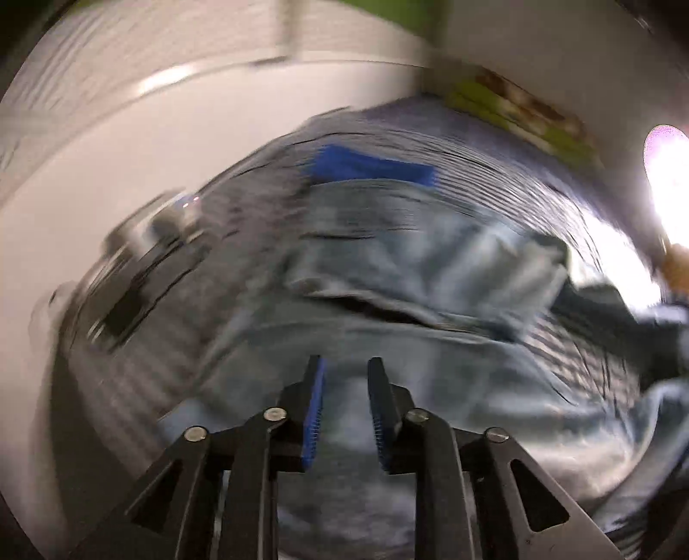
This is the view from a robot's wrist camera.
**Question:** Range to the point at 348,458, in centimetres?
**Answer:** Roughly 16.8 centimetres from the viewpoint.

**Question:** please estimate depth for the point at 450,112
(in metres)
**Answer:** About 1.040 metres from the camera.

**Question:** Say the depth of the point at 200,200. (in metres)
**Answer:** 0.390 metres, roughly.

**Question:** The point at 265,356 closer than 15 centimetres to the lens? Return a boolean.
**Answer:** false

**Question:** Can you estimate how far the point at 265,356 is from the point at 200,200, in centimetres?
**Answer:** Close to 32.5 centimetres.

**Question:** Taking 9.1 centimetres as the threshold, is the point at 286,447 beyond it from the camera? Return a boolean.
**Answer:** false

